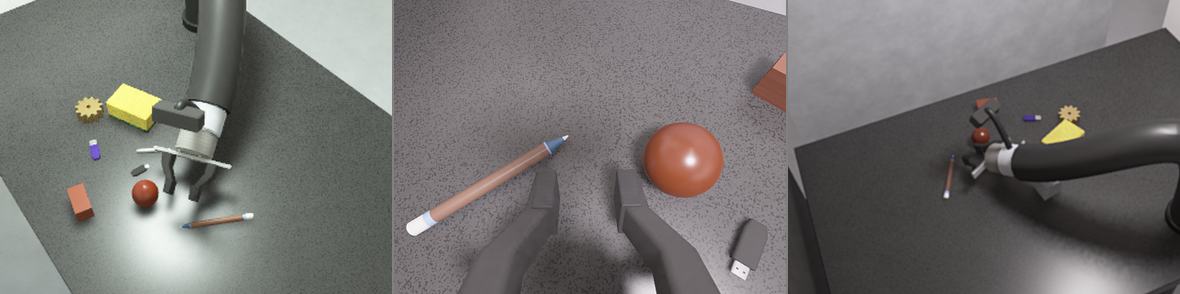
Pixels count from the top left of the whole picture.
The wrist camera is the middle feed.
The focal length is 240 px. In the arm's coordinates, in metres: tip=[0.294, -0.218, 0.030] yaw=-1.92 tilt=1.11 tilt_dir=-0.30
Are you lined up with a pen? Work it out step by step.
Pen: pixel (482, 187)
Spot straight below the gripper: (590, 193)
Gap right in the picture ≈ -0.069 m
Gap up in the picture ≈ 0.006 m
Picture right, in the arm's axes = (cos(yaw), sin(yaw)) = (cos(-1.92), sin(-1.92)) = (-0.342, -0.940)
Picture up, in the arm's axes = (-sin(yaw), cos(yaw)) = (0.940, -0.342)
Move = gap right × picture right + gap up × picture up = -0.069 × (-0.342, -0.940) + 0.006 × (0.940, -0.342) = (0.029, 0.063) m
Goal = tip + move = (0.294, -0.218) + (0.029, 0.063) = (0.323, -0.155) m
Distance to move = √(0.029² + 0.063²) = 0.069 m
Lined up (within 0.02 m)? 0.069 ≥ 0.02, so no
